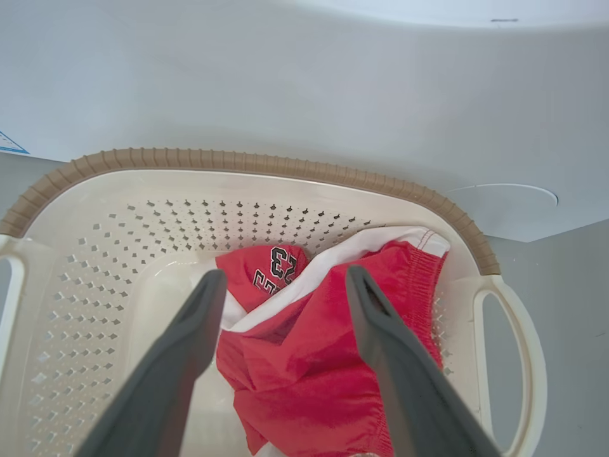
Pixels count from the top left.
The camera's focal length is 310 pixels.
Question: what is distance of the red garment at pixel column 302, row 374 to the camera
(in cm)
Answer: 22.8 centimeters.

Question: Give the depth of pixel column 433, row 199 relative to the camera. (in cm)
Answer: 19.6 centimeters.

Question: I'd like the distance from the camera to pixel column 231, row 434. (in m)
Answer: 0.254 meters.

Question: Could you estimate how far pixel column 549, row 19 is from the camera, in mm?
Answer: 107 millimeters.

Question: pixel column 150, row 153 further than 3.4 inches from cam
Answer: Yes.

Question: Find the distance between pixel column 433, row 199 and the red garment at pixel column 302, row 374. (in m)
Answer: 0.154 meters.

